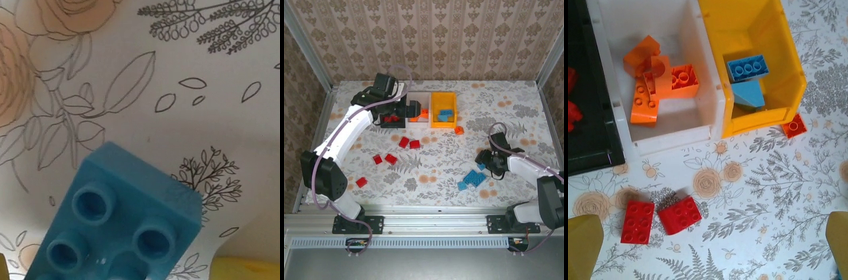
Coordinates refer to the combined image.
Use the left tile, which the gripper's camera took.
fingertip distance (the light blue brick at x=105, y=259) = 19 millimeters.
